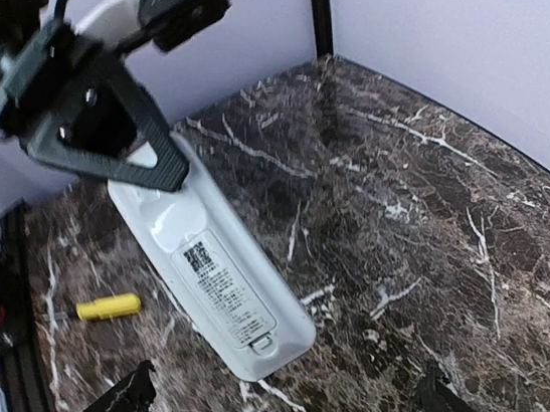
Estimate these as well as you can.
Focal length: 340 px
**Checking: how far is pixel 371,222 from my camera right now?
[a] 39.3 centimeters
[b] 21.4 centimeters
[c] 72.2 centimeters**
[a] 39.3 centimeters

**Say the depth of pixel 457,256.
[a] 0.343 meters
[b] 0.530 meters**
[a] 0.343 meters

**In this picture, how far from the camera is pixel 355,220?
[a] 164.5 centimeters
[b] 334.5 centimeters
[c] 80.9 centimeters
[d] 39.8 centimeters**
[d] 39.8 centimeters

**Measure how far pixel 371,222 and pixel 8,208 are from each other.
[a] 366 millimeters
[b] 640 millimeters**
[b] 640 millimeters

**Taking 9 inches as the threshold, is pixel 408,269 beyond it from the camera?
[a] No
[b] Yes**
[b] Yes

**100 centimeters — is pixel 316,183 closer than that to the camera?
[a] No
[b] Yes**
[b] Yes

